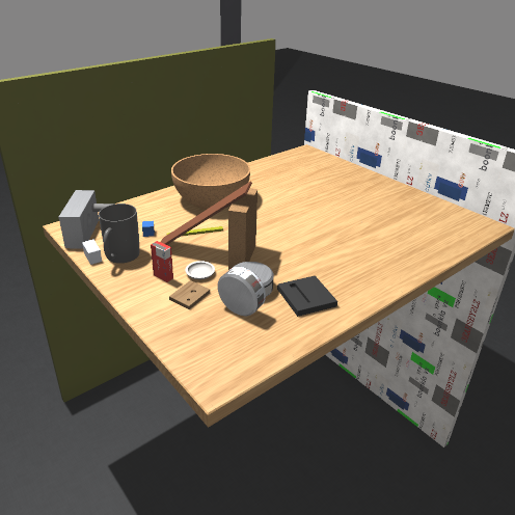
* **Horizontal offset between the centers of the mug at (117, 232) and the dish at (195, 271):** 18.2cm
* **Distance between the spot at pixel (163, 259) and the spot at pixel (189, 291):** 7.9cm
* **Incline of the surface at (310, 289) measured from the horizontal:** 0 degrees
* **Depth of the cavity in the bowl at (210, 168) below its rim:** 8.2cm
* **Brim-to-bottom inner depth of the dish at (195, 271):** 0.8cm
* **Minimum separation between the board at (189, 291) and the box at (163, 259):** 3.7cm
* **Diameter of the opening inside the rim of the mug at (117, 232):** 7.3cm
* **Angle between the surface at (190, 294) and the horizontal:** 2 degrees
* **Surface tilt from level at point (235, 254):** 90 degrees
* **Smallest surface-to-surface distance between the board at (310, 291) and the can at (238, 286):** 5.5cm
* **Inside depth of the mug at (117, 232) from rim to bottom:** 9.9cm
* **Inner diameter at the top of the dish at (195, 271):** 4.9cm
